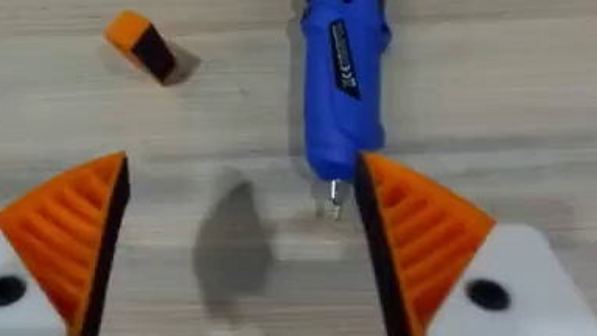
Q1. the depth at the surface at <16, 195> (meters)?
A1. about 0.372 meters

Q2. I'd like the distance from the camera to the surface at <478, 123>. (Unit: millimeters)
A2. about 388 millimeters

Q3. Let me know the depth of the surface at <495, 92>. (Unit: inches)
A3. about 15.4 inches

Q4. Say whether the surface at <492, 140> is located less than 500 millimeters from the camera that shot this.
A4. yes

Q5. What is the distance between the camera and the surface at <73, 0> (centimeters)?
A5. about 38.4 centimeters

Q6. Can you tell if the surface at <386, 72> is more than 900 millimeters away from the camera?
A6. no

